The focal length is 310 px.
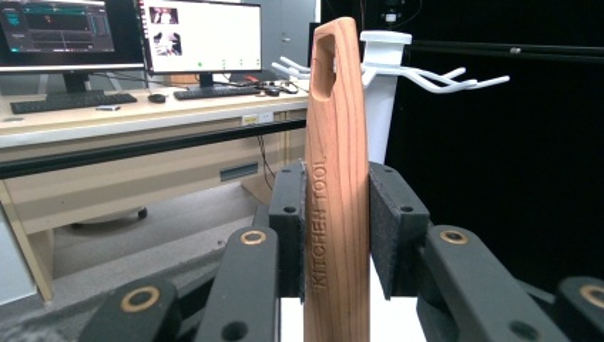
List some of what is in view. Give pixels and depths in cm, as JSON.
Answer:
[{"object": "wooden handle", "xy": [335, 177], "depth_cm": 9.3}, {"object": "desk", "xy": [107, 118], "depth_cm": 128.5}]

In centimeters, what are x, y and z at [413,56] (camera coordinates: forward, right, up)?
(130.0, 47.1, 48.6)

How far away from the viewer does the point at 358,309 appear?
0.310ft

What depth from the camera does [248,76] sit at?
230.0 centimetres

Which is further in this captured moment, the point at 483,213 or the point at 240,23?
the point at 240,23

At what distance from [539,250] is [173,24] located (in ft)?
6.472

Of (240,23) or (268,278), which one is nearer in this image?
(268,278)

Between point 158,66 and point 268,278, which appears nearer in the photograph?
point 268,278

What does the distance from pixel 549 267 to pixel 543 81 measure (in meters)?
0.633

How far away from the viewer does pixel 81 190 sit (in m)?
1.343

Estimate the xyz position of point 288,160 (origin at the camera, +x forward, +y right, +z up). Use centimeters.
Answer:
(193.2, -8.6, 6.8)

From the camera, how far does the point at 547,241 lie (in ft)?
3.468

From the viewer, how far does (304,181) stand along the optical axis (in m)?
0.094

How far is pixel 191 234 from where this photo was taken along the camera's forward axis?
191.0 cm

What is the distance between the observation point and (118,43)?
158.7 centimetres

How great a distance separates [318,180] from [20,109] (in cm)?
170.2

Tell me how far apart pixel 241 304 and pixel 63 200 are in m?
1.621

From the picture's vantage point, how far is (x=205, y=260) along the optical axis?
170.3 cm
